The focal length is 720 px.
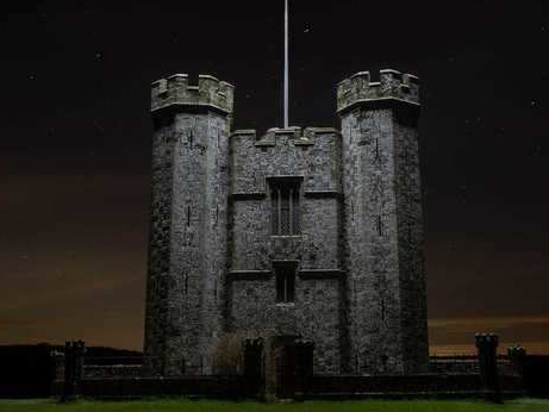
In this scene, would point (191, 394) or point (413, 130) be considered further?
point (413, 130)

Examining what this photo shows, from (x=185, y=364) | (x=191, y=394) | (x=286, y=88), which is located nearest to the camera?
(x=191, y=394)

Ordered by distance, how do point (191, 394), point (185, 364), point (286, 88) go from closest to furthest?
point (191, 394)
point (185, 364)
point (286, 88)

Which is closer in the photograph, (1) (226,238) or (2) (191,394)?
(2) (191,394)

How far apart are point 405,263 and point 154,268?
34.7ft

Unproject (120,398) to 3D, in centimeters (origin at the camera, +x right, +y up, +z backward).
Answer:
(-489, -612, -2320)

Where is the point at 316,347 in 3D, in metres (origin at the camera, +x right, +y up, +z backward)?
(1.76, -5.95, -30.70)

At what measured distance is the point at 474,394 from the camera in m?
22.7

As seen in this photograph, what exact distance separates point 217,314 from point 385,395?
1039 cm

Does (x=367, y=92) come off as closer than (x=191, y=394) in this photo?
No

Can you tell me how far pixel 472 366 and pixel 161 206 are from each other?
47.5 ft

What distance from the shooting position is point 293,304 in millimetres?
31311

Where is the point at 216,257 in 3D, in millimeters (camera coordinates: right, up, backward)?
(-2535, -2246, -31457)

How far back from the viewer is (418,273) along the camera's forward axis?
30.4 m

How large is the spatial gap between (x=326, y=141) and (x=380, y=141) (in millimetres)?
2604

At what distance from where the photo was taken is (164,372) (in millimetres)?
29392

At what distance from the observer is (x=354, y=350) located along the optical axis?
30312 millimetres

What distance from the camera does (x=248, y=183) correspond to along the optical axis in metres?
32.4

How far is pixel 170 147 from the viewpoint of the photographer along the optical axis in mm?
31828

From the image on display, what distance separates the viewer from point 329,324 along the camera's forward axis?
30966 mm

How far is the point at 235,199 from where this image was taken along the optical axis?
3238cm

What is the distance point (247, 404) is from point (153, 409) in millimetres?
2780

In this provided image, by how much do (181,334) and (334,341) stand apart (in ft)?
21.0
